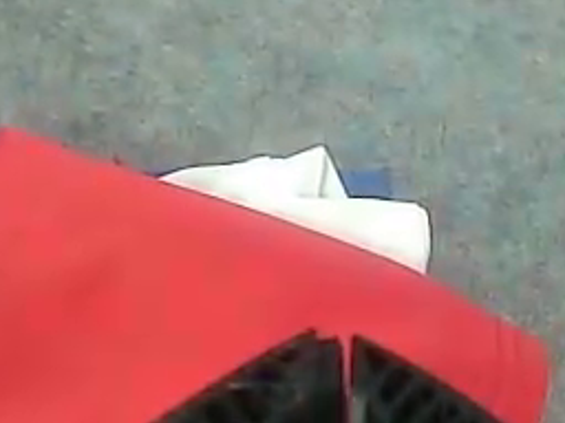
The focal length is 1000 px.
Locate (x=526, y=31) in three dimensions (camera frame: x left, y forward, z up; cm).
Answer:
(-10.1, 41.0, 7.5)

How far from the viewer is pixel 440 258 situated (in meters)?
0.373

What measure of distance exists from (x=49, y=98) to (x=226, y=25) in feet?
0.225

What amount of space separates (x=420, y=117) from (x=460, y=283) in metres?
0.066

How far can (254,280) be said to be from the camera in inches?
11.44

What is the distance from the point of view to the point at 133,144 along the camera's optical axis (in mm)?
348

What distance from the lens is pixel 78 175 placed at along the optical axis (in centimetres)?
28.5

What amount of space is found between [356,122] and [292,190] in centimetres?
6.3

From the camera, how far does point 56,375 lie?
0.892 ft

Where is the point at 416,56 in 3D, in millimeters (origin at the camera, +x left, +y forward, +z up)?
(-52, 390, 61)

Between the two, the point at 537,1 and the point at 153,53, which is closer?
the point at 153,53

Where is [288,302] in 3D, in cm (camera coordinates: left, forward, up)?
(-0.2, 29.2, -2.7)

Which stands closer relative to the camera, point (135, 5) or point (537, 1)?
point (135, 5)

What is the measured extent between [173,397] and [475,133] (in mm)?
175

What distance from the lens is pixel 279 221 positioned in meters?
0.300

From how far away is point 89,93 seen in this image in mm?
348

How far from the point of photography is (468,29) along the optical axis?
0.401m

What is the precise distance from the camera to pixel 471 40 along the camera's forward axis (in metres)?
0.400

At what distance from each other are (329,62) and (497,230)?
9.1 centimetres

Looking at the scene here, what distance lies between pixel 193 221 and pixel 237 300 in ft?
0.085
